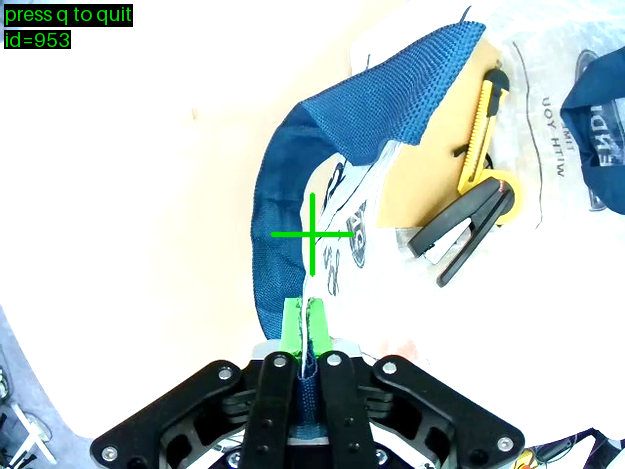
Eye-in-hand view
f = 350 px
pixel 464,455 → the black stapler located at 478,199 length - 11.3 inches.
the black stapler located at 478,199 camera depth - 12.3 inches.
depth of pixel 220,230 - 14.1 inches.
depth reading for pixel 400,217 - 12.4 inches.
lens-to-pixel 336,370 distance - 4.0 inches.
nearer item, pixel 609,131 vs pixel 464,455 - Pixel 464,455.
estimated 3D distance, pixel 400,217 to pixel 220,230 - 7.2 inches.
